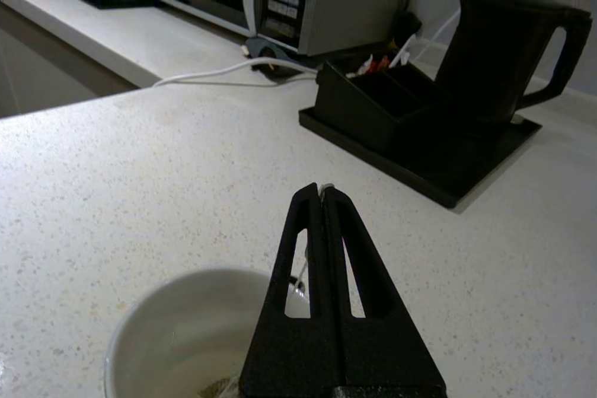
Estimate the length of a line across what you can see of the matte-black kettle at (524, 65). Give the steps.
Physical span ~ 18.2 cm
Edge pixels: (451, 42), (568, 79)
Span in pixels = sqrt((568 - 451)**2 + (79 - 42)**2) = 123 px
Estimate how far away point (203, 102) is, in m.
0.547
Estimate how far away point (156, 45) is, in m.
0.695
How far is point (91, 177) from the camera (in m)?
0.380
